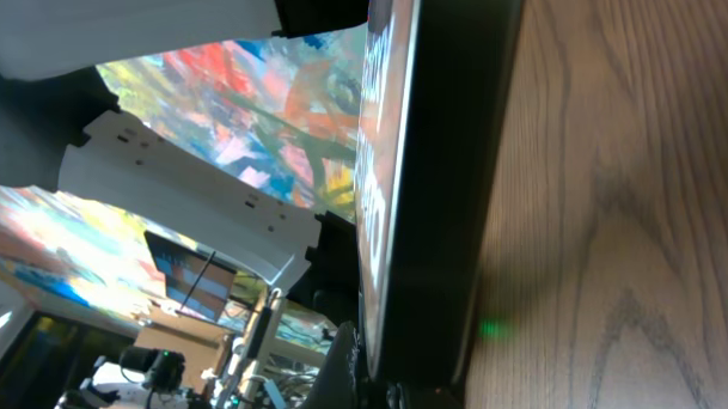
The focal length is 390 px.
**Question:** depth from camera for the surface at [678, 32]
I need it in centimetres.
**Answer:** Roughly 27.7 cm

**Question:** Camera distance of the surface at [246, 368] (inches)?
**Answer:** Roughly 57.7 in

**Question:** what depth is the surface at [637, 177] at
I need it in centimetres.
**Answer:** Roughly 26.1 cm

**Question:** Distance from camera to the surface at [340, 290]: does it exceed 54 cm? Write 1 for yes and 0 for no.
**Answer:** 0

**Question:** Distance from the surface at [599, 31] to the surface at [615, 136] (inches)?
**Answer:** Roughly 5.3 in

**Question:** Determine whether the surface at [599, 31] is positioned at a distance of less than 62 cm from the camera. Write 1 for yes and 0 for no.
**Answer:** 1

